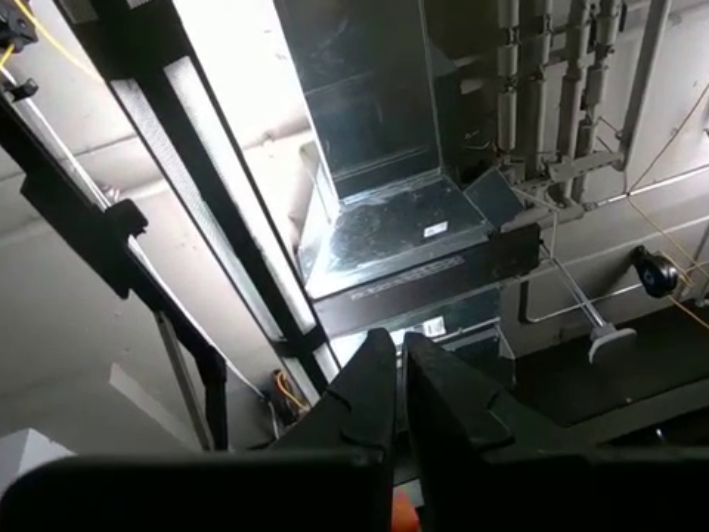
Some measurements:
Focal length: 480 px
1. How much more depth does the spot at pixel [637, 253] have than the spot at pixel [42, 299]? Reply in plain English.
2.9 feet, approximately.
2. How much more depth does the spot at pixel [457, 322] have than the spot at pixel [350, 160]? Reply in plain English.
3.8 feet, approximately.
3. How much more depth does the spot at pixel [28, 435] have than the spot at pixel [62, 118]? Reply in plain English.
3.4 feet, approximately.
